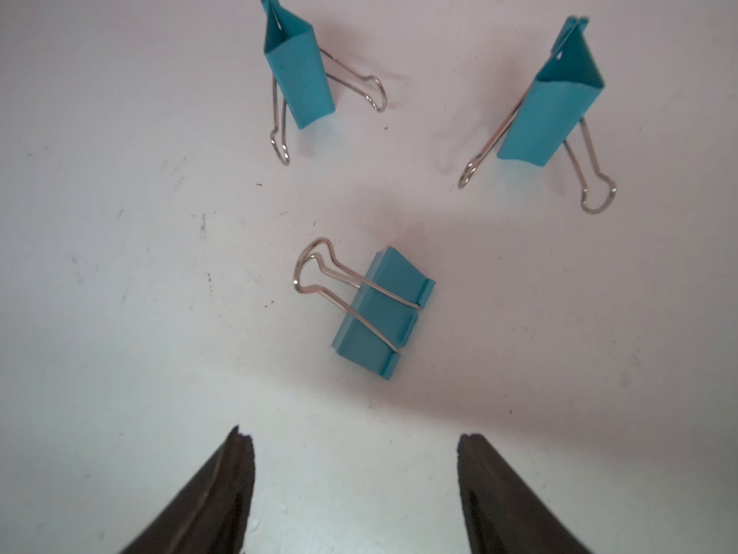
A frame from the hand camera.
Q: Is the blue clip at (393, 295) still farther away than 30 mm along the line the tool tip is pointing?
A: yes
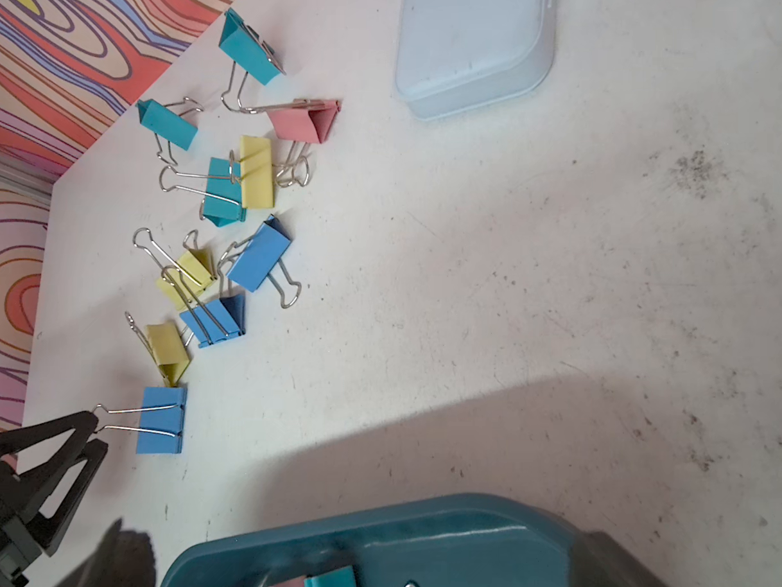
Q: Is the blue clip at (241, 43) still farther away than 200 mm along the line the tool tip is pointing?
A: yes
